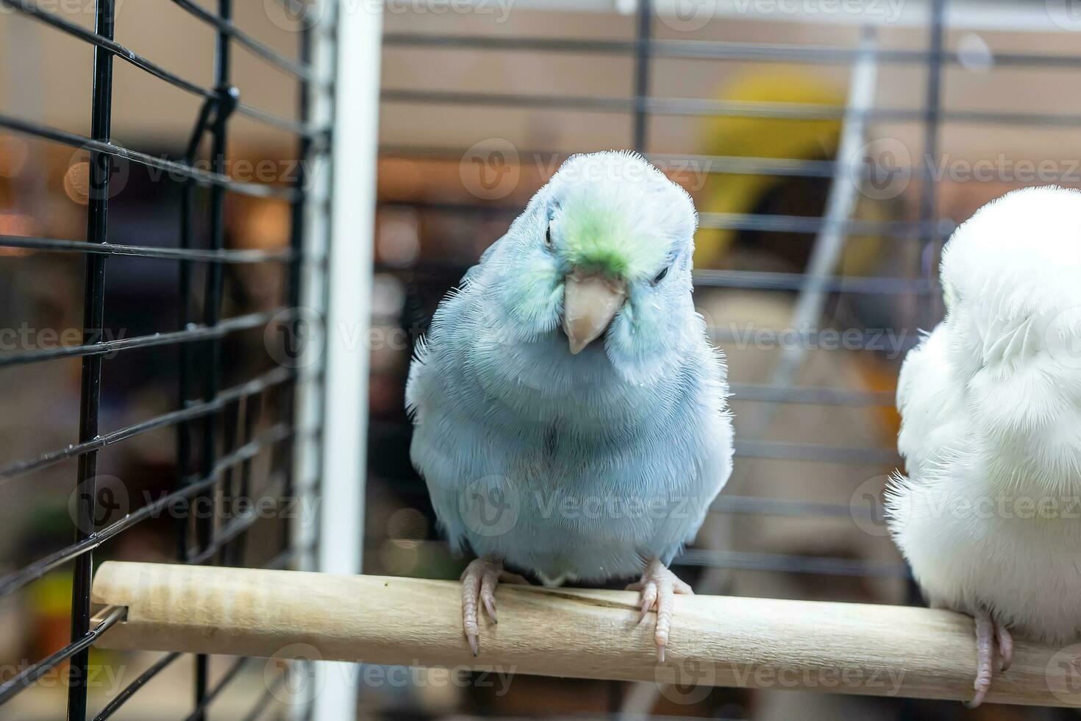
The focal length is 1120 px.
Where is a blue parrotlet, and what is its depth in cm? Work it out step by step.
Location: (574, 393)
Opposite edges: (475, 653), (609, 151)
Apparent size = √((609 - 475)² + (653 - 151)²) = 520 px
Real size ≈ 8.8 cm
Depth = focal length × real size / apparent size = 1120 × 8.8 / 520 = 19.0 cm
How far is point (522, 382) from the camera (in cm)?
18.2
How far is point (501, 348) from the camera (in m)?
0.183
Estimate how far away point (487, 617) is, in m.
0.190
